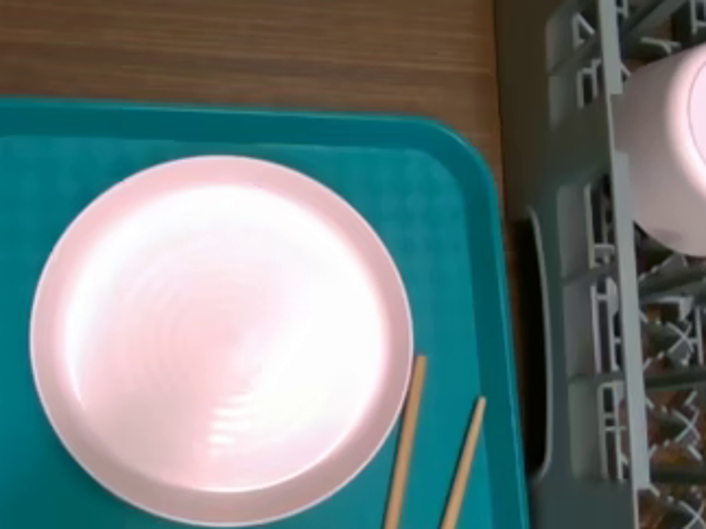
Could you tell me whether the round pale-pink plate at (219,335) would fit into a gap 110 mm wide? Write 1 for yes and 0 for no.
0
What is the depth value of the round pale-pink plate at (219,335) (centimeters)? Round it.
About 37 cm
